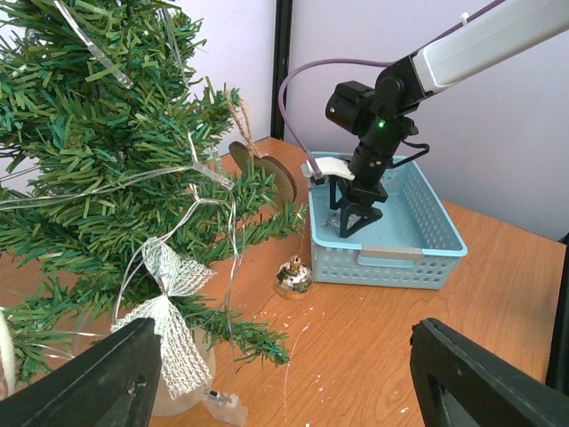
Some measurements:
the tree at <62, 100> horizontal side vs hand ... Left
the perforated pale-blue tray at <420, 260> horizontal side vs hand ... Right
the perforated pale-blue tray at <420, 260> offset from the gripper tips along pointing direction ... 32.4 centimeters
axial distance tip to the tree at <62, 100> ... 12.6 centimeters
